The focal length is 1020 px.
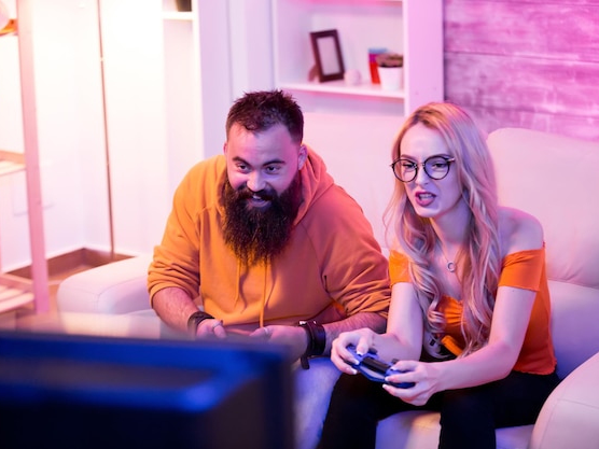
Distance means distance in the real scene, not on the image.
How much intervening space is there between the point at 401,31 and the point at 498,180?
1468 millimetres

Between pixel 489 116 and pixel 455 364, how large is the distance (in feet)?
5.68

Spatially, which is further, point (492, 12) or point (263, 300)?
point (492, 12)

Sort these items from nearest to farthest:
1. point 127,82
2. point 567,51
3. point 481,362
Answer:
point 481,362
point 567,51
point 127,82

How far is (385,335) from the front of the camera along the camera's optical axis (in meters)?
2.18

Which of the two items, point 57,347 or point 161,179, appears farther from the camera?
point 161,179

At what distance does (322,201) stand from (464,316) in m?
0.49

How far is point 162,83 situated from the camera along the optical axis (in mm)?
4435

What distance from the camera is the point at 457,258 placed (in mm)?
2202

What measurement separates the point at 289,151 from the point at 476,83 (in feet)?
4.56

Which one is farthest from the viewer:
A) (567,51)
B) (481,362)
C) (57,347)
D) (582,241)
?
(567,51)

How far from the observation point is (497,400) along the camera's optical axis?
207 cm

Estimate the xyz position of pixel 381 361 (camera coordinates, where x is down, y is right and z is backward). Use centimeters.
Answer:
(28, 17, -205)

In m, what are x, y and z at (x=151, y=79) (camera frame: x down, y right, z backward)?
(-0.64, -0.65, -4.47)

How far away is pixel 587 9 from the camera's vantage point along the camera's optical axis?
3.26 metres

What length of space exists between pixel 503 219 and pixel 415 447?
51 cm

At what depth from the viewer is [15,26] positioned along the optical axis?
3.66 metres

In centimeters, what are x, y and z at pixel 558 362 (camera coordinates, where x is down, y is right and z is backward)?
(32, 61, -237)

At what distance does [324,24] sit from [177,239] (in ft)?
5.82

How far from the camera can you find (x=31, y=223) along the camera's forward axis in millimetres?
3827

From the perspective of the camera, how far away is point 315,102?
4.16 meters

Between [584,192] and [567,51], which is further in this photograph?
[567,51]

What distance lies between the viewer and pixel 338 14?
4.04 m
